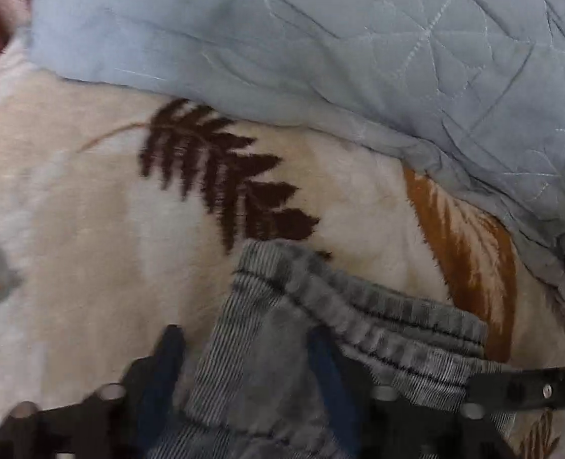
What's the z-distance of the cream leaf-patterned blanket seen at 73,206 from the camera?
5.1in.

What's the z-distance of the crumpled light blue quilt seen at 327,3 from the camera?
5.0in.

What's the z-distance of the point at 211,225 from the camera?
5.6in.

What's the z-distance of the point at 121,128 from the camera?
6.1in.

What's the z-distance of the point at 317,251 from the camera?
5.9in.

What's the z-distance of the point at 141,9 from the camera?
5.2in.

